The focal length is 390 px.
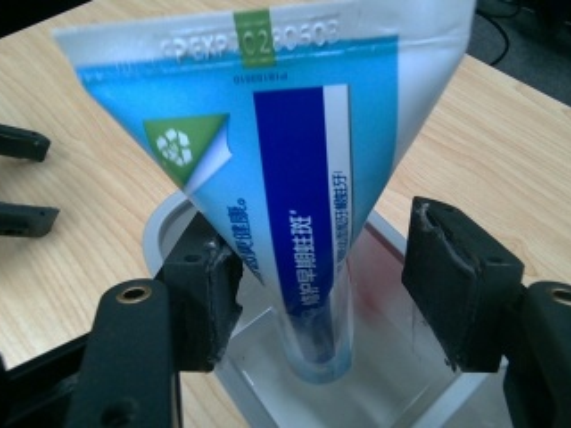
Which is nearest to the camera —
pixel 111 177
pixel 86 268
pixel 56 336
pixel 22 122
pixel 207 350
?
pixel 207 350

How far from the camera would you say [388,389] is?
0.211 metres

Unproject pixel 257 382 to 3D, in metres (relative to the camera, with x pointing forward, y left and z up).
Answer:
(0.215, 0.015, -0.094)

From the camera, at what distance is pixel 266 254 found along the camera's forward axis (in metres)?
0.075

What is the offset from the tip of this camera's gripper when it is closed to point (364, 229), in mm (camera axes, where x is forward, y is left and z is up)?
(40, -20, 0)

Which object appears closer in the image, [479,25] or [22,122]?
[22,122]

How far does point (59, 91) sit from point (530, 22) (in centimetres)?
182.7

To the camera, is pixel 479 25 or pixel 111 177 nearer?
pixel 111 177

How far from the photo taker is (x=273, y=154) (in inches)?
2.38

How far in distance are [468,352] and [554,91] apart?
160.9 cm

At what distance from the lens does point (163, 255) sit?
0.443 feet

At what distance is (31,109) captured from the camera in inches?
13.17

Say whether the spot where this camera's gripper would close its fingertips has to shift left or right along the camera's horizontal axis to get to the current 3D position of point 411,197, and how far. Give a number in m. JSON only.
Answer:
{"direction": "right", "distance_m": 0.081}

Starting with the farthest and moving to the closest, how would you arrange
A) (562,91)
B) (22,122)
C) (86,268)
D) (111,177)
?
1. (562,91)
2. (22,122)
3. (111,177)
4. (86,268)

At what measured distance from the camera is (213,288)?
0.075m

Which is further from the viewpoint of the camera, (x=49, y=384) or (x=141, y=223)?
(x=141, y=223)

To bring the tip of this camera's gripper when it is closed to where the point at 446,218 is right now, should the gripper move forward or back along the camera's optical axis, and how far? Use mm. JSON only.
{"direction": "back", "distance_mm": 23}

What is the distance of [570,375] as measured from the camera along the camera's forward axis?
51mm

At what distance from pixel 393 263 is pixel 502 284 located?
7.8cm

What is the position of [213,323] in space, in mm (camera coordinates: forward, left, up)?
(76, 14, -22)

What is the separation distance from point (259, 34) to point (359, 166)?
0.97 inches

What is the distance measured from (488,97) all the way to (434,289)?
317 mm

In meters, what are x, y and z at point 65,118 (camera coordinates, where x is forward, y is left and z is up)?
(0.328, 0.185, 0.080)

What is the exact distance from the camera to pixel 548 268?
252 mm

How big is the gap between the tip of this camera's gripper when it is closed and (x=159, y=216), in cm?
6.5

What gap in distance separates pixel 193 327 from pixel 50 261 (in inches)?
8.96

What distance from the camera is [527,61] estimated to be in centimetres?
141.8
